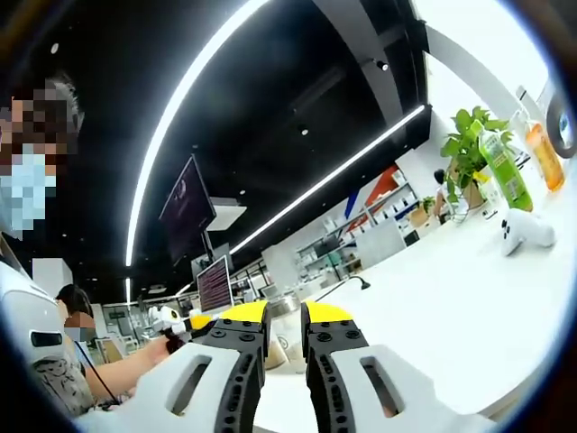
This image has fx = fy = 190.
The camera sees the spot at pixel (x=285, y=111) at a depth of 246.0 cm.
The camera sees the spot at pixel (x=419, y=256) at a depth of 56.2 cm.
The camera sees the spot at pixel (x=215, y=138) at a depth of 243.2 cm.
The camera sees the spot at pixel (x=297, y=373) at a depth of 20.7 cm.
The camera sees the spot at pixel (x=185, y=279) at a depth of 508.5 cm.
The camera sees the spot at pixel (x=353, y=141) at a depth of 360.3 cm.
